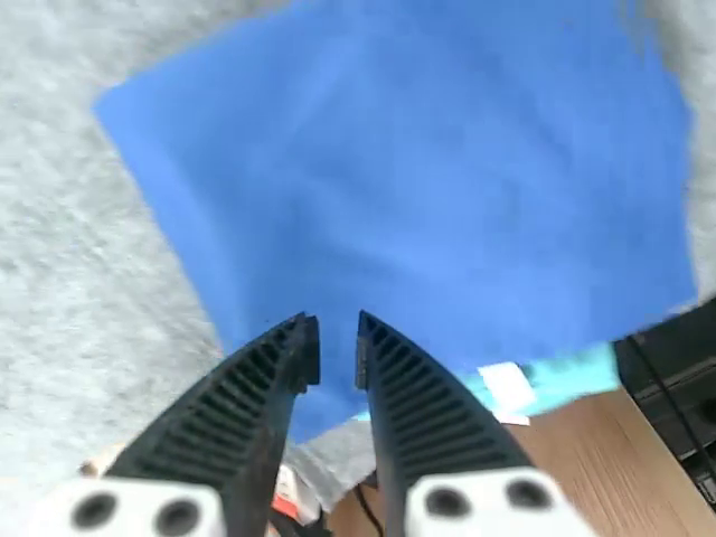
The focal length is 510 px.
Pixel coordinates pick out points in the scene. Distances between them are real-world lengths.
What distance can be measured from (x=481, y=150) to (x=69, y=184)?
0.564ft

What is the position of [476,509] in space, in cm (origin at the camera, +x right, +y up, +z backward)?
(1.8, -3.6, -7.3)

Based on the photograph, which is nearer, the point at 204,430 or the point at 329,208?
the point at 204,430

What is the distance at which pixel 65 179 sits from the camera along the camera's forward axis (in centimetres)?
21.7

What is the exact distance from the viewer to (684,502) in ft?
0.950

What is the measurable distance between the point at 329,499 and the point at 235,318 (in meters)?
0.129

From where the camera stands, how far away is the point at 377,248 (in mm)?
218

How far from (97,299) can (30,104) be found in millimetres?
90

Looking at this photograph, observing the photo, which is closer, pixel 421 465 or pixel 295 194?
pixel 421 465

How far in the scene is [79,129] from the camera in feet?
0.679

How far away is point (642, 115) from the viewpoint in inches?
7.47

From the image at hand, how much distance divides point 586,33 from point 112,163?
0.190m

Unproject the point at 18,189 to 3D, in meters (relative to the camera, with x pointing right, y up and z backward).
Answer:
(-0.143, 0.031, -0.219)

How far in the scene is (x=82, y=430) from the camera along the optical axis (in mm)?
278

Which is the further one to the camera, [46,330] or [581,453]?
[581,453]

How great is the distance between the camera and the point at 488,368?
22.0cm

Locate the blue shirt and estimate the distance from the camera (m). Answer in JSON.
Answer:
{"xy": [425, 190], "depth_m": 0.206}

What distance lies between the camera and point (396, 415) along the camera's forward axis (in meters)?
0.097
